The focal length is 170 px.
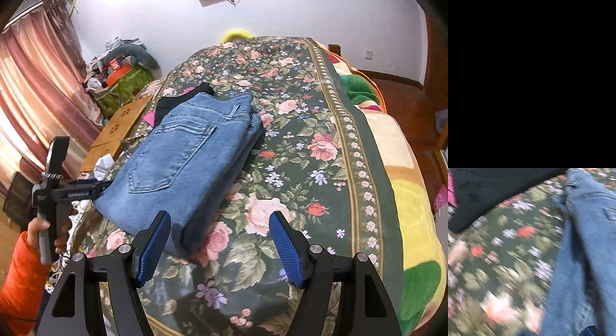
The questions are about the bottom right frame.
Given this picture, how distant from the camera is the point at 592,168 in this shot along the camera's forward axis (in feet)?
1.579

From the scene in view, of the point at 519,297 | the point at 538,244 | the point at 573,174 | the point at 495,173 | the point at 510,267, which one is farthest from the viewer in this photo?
the point at 495,173

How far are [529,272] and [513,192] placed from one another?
0.570ft

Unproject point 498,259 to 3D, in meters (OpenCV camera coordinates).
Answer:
(-0.035, 0.008, 0.172)

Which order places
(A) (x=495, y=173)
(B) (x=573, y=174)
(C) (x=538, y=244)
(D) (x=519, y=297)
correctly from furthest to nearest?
(A) (x=495, y=173), (B) (x=573, y=174), (C) (x=538, y=244), (D) (x=519, y=297)

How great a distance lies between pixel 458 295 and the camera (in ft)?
0.519

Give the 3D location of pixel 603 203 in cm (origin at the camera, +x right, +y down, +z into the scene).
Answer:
(8.2, -5.8, 17.5)

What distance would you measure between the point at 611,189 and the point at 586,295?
0.407 meters

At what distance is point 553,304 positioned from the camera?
0.131 metres

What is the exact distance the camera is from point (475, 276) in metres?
0.164

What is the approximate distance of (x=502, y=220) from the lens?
0.733ft

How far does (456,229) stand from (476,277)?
13.5cm

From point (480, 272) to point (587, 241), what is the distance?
11.1 cm

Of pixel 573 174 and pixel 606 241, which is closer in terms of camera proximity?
pixel 606 241

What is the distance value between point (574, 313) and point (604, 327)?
27mm

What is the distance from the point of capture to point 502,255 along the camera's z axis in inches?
6.94

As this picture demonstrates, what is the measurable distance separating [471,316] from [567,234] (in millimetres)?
138

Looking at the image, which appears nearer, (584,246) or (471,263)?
(584,246)

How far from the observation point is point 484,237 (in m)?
0.207

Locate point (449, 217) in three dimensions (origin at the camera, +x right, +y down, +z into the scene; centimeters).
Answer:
(-15.6, -7.2, 29.3)

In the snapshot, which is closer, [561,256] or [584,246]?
[584,246]

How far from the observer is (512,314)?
0.128 metres

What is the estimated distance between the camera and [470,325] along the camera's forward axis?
12.9 centimetres
